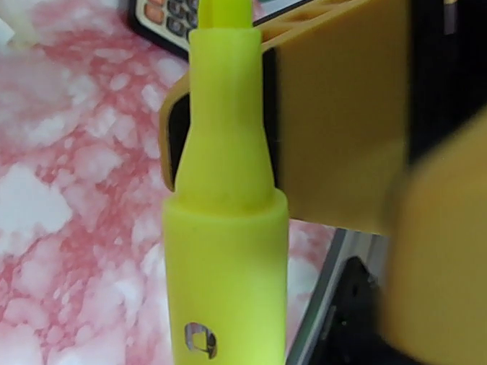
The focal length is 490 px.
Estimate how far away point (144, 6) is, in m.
0.357
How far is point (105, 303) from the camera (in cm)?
24.6
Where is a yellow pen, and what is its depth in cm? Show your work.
Pixel: (224, 239)
Endpoints: (164, 247), (288, 247)
Size in pixels = 288 - 164 = 124 px
Real size ≈ 1.4 cm
Depth = focal length · real size / size in pixels = 490 · 1.4 / 124 = 5.5 cm
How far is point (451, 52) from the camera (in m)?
0.107
